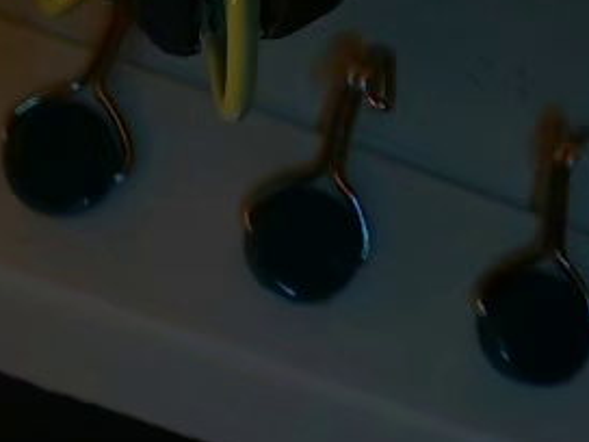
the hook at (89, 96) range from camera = 13 centimetres
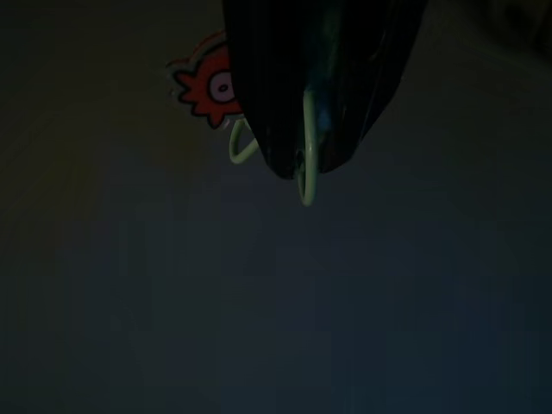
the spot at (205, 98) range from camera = 10 centimetres
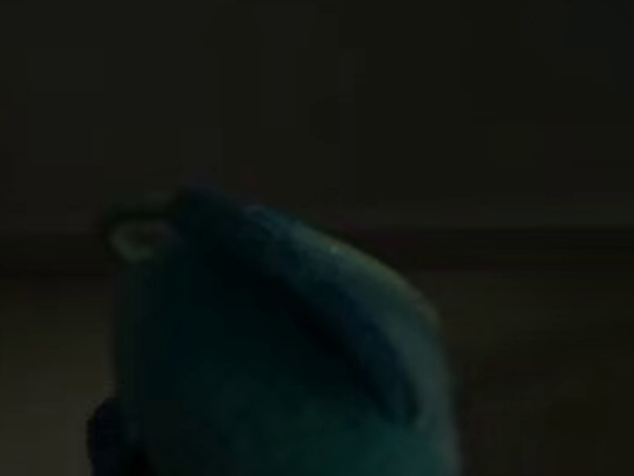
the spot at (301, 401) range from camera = 7 centimetres
